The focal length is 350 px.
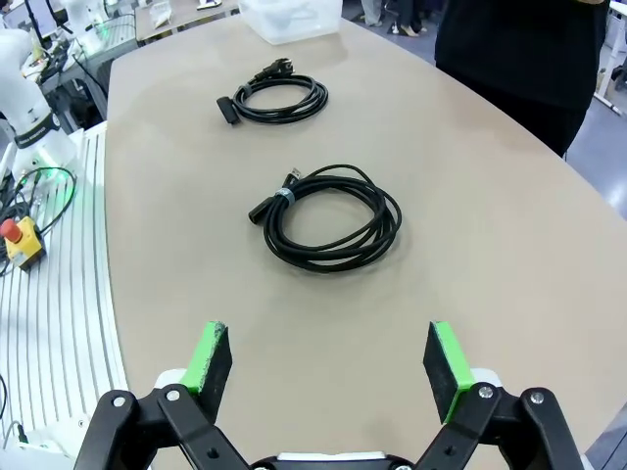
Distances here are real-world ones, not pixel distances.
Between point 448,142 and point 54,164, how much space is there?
87.6 centimetres

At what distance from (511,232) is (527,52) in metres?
0.368

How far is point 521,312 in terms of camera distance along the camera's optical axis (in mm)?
292

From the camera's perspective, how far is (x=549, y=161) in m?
0.411

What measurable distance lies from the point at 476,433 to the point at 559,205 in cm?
40.3

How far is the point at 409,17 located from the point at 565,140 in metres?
2.823

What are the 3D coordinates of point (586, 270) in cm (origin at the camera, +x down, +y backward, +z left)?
(2.9, -30.8, -29.8)

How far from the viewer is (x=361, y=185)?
38.2 centimetres

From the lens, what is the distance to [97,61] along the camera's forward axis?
1415mm

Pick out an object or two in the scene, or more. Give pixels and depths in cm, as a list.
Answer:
- yellow emergency-stop box (22, 246): 53.2 cm

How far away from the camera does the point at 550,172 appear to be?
397 mm

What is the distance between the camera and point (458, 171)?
40.7cm

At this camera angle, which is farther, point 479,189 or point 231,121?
point 231,121

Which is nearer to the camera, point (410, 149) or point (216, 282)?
point (216, 282)

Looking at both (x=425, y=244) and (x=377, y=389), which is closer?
(x=377, y=389)

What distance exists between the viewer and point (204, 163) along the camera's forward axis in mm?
455

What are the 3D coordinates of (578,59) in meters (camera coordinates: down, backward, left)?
(-0.312, -0.417, -0.445)

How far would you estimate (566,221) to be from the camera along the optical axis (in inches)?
13.70
